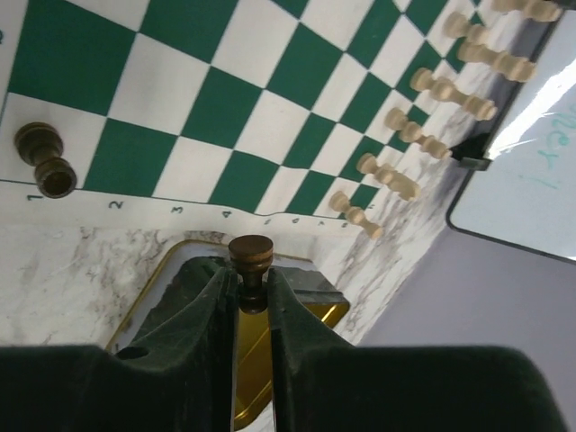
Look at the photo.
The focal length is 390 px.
Query: how far r the fingers from the board seen at (216, 103)
Tell me briefly.
Result: About 9.0 cm straight-line.
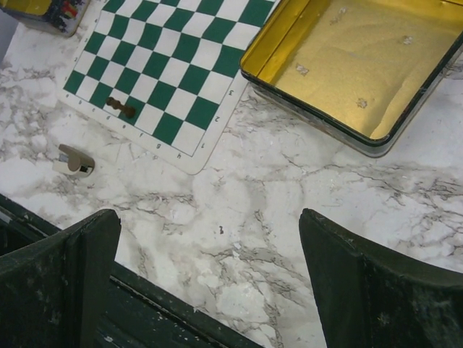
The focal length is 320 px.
Query: how far r the fingers from the gold square tin seen at (348, 59)
Tell me briefly.
Result: About 27.6 cm straight-line.
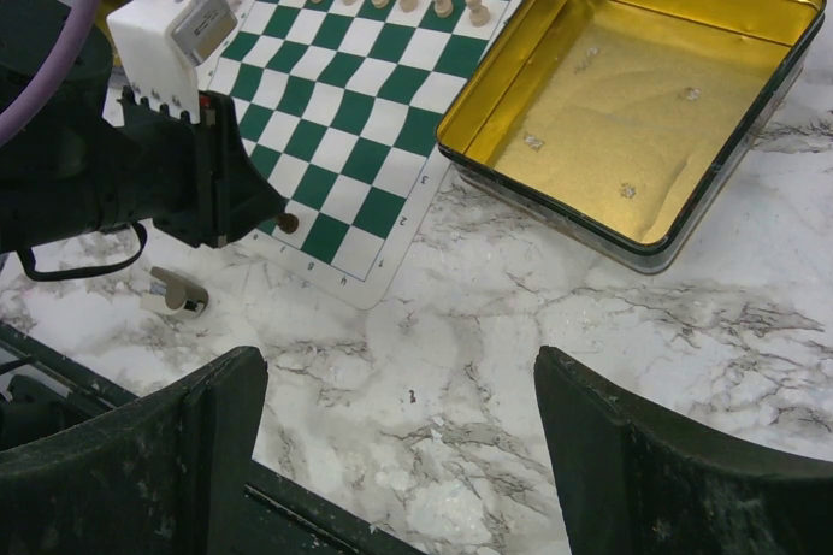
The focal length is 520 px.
Query: how far r the fingers from the board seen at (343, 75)
Tell me briefly.
Result: About 39.9 cm straight-line.
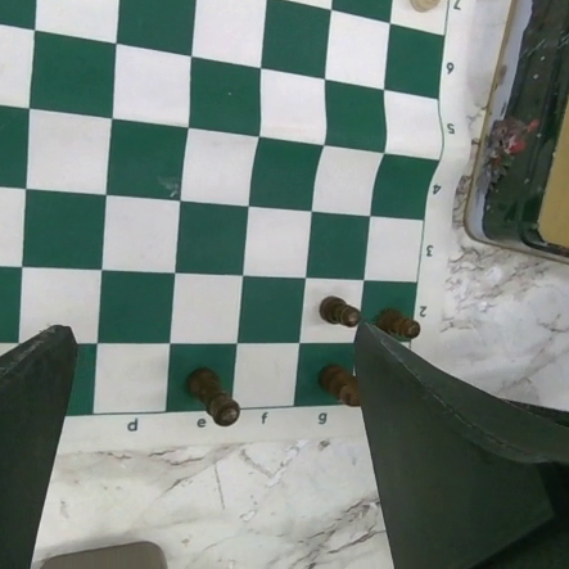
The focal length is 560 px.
Query: how far r the fingers from the board seen at (131, 144)
Tell me briefly.
Result: About 15.3 cm straight-line.
